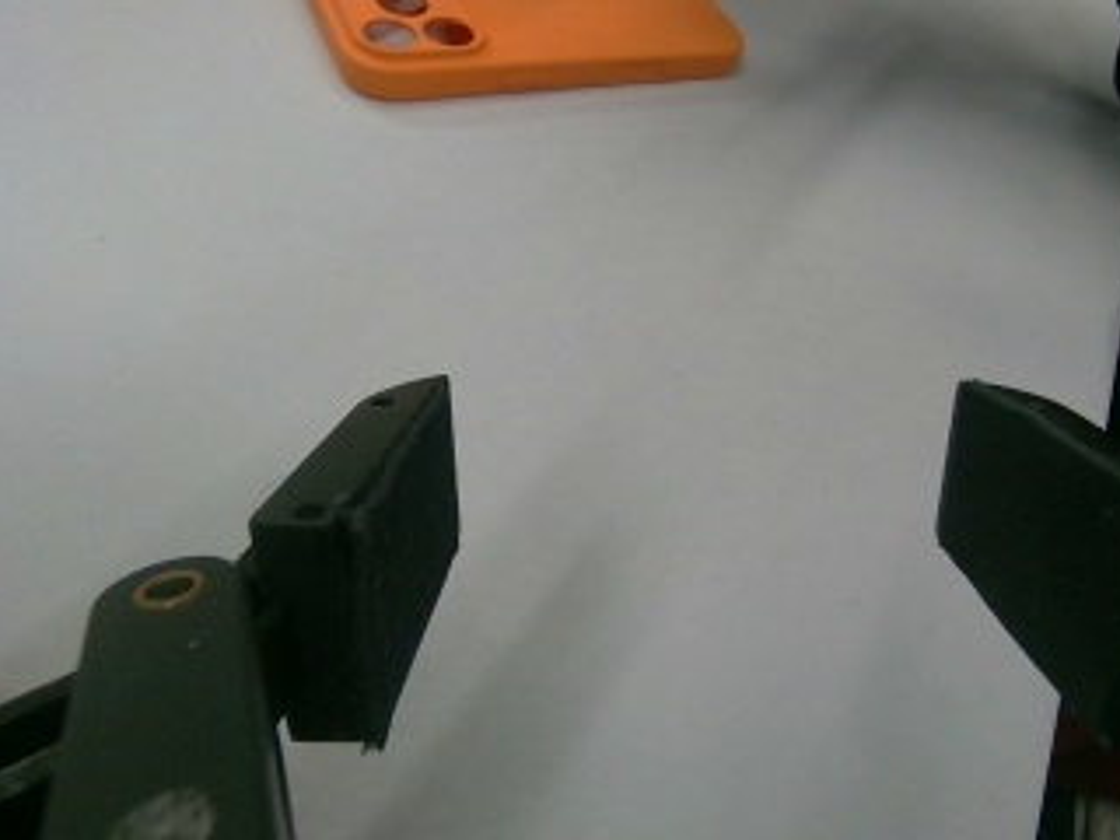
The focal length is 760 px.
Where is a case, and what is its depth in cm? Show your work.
Pixel: (530, 43)
Opposite edges: (330, 50), (743, 50)
Size in pixels = 743 - 330 = 413 px
Physical size ≈ 14.9 cm
Distance from the camera = focal length * physical size / size in pixels = 760 * 14.9 / 413 = 27.4 cm
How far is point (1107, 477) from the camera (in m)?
0.076
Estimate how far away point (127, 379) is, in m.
0.167
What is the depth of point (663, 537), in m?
0.177
